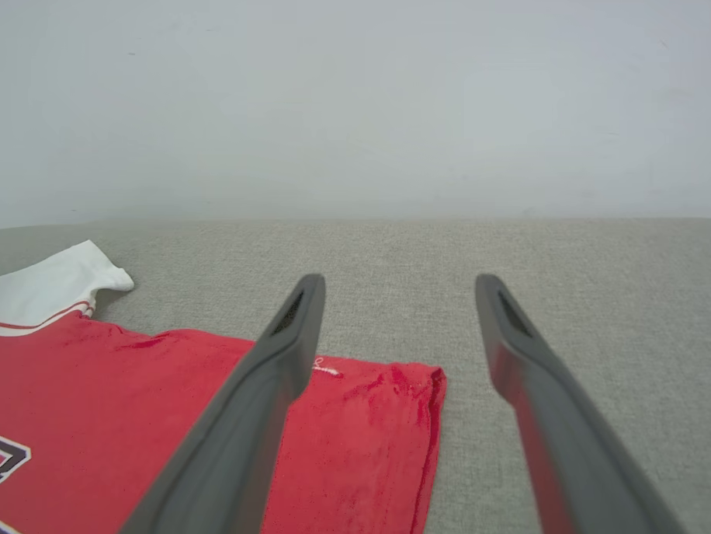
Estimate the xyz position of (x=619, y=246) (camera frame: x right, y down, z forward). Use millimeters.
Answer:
(222, -17, 296)

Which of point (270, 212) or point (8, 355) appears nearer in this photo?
point (8, 355)

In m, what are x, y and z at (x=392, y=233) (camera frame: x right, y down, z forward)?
(0.036, -0.033, 0.366)

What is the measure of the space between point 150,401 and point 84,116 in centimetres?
52.2

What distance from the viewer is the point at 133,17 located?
0.465 meters

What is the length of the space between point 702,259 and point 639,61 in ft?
0.777

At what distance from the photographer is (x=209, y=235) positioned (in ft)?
1.372

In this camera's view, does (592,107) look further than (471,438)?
Yes

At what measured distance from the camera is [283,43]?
0.442 metres

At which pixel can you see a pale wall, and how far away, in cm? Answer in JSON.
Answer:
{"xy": [396, 104], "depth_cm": 45.6}

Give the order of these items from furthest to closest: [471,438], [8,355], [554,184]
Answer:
1. [554,184]
2. [8,355]
3. [471,438]

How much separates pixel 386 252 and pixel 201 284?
0.527 feet

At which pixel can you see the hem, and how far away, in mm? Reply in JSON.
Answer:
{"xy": [435, 423], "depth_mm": 199}

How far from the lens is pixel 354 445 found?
198mm

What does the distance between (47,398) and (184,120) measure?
402mm

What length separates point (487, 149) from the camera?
465 millimetres

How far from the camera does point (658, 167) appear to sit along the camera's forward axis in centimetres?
42.8

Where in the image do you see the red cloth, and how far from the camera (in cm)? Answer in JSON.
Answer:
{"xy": [94, 408], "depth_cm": 24.8}

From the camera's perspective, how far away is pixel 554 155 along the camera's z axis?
450mm

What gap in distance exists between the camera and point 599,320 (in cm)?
23.6
